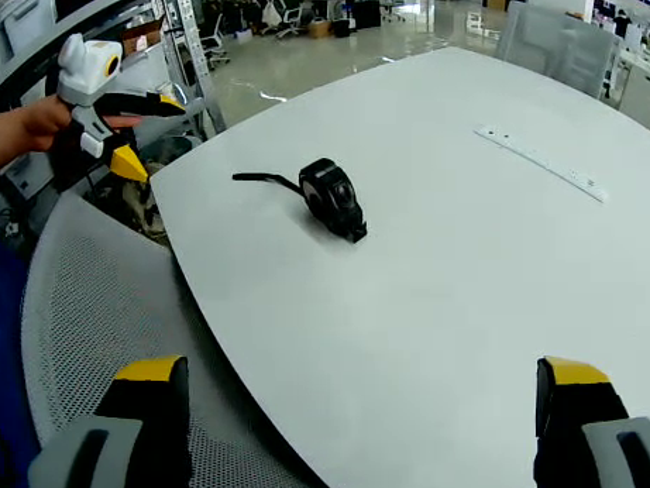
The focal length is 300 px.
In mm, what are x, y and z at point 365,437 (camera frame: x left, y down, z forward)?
(-34, 185, 239)

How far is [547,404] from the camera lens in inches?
2.66

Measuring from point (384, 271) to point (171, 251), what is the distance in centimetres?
33.9

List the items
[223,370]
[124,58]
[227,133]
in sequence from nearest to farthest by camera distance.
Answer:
1. [223,370]
2. [227,133]
3. [124,58]

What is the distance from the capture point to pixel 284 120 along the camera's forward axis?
641 mm

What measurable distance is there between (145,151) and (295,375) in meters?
1.398

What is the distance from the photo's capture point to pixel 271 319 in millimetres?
337

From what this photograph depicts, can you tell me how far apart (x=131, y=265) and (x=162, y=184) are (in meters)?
0.293

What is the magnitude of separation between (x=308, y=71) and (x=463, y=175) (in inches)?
125.11

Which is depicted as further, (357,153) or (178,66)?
(178,66)

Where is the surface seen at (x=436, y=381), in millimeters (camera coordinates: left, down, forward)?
(-107, 139, 261)

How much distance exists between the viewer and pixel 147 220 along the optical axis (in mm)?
1117

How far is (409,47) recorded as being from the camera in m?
3.214

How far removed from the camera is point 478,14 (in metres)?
4.006

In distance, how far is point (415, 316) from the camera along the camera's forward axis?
31.0 centimetres

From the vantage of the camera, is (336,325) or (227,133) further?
(227,133)

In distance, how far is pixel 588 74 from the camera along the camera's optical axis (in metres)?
0.606

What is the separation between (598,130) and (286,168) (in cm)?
77.7

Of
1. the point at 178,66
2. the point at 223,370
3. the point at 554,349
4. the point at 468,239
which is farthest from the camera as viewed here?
the point at 178,66

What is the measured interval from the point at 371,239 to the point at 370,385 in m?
0.189

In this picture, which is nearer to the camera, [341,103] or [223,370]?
[223,370]

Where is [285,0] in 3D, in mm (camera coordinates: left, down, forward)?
(845, -4323, 4042)

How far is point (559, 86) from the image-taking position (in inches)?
25.55
